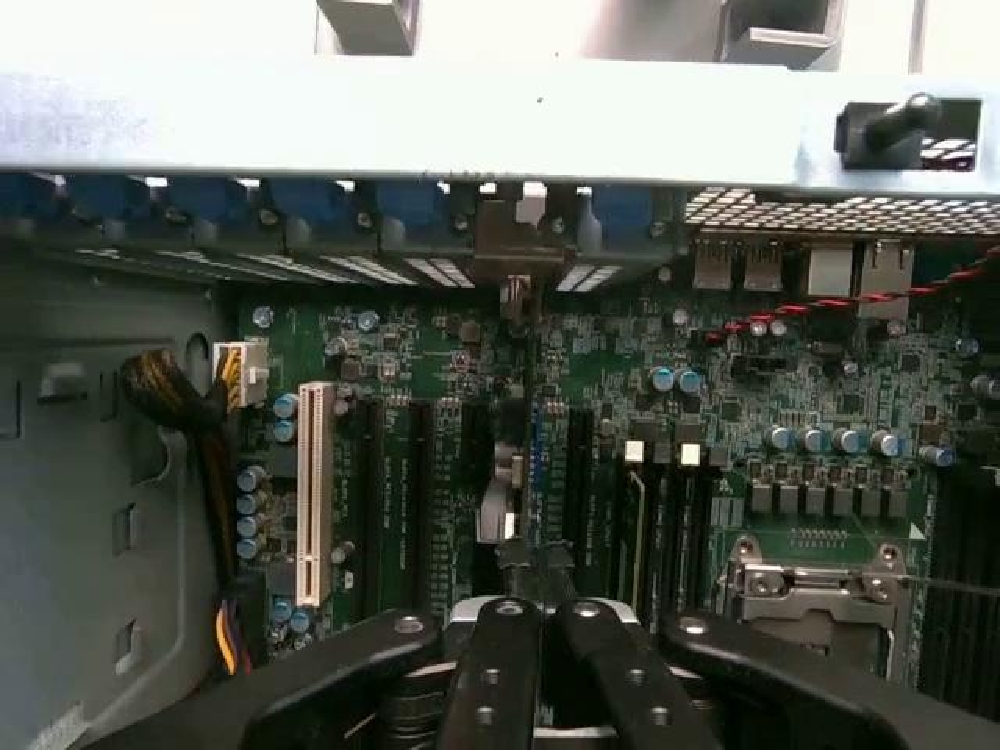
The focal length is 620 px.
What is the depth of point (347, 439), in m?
0.243
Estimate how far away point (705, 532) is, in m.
0.238
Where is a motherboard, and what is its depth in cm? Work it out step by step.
Pixel: (727, 452)
Edge pixels: (240, 440), (940, 470)
Span in pixels = √((940 − 240)² + (470 − 440)²) = 701 px
Actual span ≈ 27.5 cm
Depth = focal length × actual span ÷ span in pixels = 620 × 27.5 ÷ 701 = 24.3 cm
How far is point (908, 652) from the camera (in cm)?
24.1
